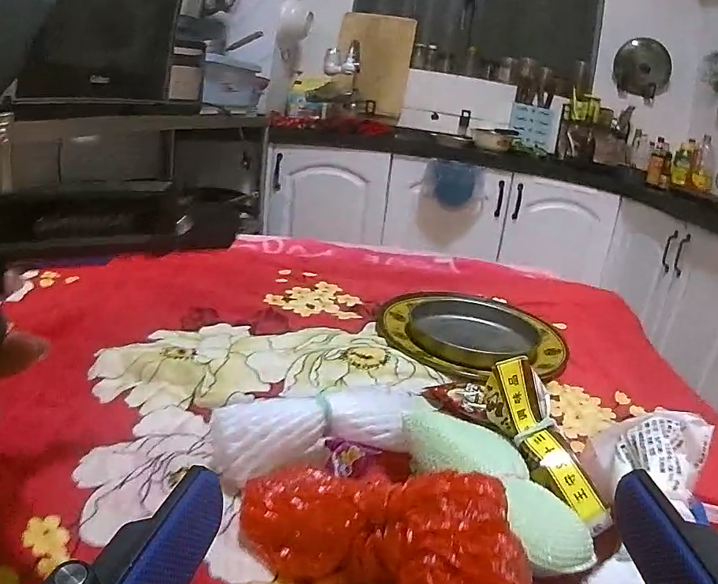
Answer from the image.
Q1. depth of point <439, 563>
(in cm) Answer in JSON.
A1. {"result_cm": 15.6}

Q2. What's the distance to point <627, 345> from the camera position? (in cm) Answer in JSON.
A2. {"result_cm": 49.9}

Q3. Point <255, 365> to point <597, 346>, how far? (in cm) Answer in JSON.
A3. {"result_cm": 36.0}

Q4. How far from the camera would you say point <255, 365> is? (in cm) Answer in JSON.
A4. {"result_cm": 37.5}

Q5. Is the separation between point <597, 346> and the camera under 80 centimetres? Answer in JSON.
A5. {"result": true}

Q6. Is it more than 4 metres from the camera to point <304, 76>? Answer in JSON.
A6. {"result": false}

